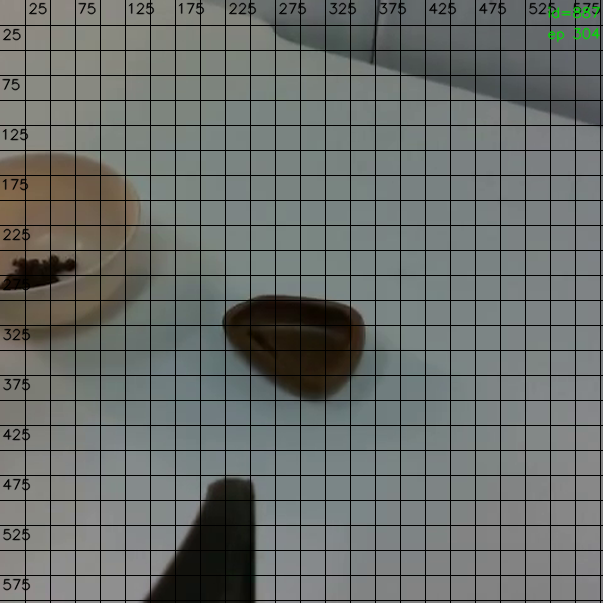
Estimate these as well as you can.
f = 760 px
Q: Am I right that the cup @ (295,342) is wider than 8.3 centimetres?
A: no
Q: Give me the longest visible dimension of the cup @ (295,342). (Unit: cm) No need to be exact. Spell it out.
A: nine centimetres
